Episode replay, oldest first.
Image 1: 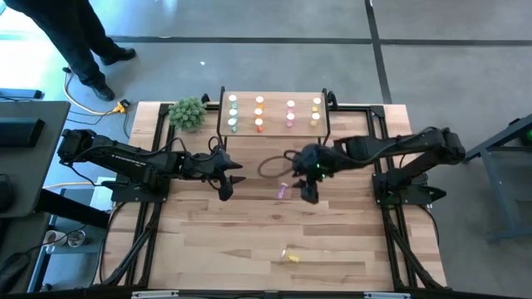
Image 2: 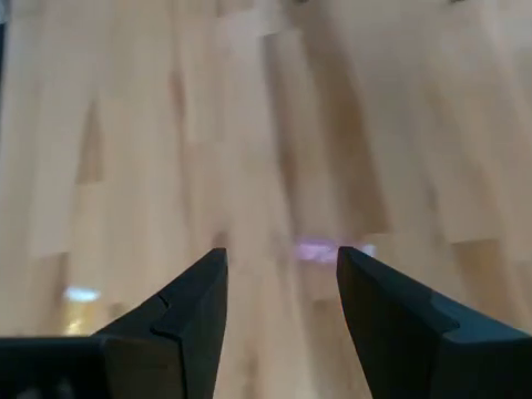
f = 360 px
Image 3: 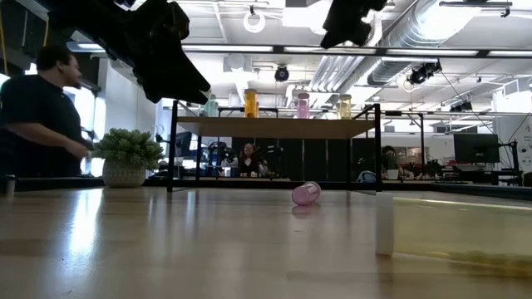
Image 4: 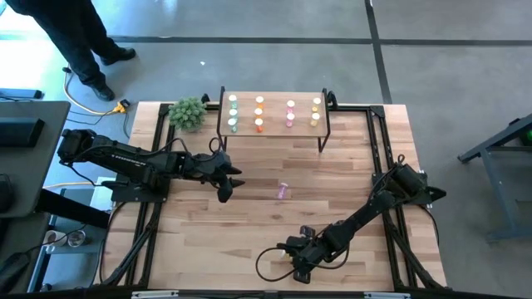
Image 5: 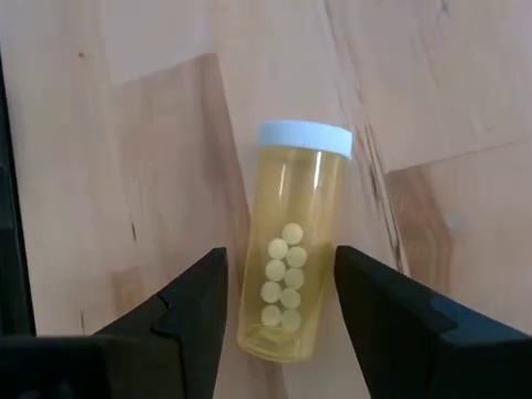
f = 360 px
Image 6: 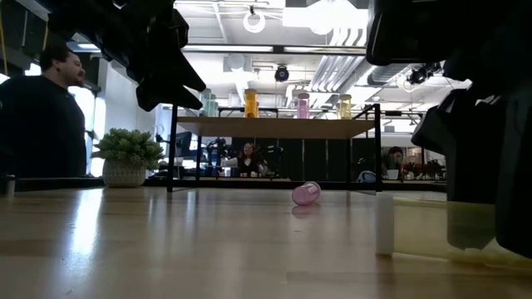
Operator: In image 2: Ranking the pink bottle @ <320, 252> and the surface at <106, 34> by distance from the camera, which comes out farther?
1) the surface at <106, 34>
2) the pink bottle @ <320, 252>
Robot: 1) the surface at <106, 34>
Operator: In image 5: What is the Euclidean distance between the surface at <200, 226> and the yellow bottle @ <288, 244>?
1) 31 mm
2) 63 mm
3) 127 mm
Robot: 1) 31 mm
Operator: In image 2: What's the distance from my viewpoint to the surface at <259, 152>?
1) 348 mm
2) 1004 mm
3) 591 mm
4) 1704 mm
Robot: 1) 348 mm
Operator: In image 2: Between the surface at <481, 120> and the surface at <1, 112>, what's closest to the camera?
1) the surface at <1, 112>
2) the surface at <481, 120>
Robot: 2) the surface at <481, 120>
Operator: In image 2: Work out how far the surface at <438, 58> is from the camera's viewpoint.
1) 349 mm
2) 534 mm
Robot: 1) 349 mm
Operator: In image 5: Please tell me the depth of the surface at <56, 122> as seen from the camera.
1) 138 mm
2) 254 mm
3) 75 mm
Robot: 1) 138 mm
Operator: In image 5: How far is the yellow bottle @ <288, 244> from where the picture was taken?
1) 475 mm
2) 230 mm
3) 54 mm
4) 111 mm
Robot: 4) 111 mm
